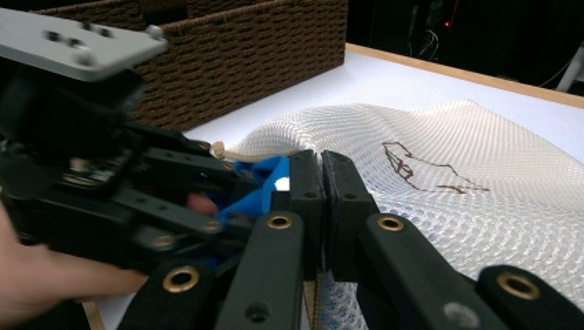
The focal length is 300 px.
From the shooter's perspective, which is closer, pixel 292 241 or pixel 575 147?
pixel 292 241

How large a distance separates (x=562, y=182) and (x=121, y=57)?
32.9 cm

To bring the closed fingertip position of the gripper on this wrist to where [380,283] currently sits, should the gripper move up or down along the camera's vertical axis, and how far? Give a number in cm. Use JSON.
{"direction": "down", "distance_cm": 1.9}

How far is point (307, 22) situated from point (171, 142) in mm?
316

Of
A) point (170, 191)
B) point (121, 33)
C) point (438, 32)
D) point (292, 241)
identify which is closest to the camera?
point (292, 241)

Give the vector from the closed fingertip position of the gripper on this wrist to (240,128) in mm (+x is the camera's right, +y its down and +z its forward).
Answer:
(-71, -51, 255)

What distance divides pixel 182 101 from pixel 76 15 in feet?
0.846

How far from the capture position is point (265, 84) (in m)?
0.415

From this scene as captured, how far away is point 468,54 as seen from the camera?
1.559 metres

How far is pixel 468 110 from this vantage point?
33.4 centimetres

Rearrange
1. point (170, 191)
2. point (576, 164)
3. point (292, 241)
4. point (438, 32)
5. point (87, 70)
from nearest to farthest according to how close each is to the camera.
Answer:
1. point (292, 241)
2. point (87, 70)
3. point (170, 191)
4. point (576, 164)
5. point (438, 32)

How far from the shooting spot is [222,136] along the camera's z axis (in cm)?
35.5

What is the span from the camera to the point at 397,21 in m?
1.458

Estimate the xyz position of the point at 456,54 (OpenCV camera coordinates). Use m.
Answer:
(0.916, -0.614, 1.650)

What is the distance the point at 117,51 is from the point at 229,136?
23.7cm

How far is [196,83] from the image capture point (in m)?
0.349

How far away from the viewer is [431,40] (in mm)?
1711

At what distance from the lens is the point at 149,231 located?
128 millimetres

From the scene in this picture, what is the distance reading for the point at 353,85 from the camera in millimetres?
440

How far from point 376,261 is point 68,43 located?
0.419 feet

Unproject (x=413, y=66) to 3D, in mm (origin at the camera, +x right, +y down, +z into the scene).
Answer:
(201, -161, 489)

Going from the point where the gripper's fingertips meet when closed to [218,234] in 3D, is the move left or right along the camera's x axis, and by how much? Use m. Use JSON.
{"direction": "left", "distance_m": 0.041}

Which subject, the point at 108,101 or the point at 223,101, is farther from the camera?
the point at 223,101

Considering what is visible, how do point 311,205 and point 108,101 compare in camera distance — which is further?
point 108,101

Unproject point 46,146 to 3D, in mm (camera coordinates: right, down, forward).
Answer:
(-104, -8, 126)

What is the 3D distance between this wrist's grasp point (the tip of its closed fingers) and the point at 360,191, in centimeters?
3.1

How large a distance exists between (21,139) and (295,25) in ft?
1.165
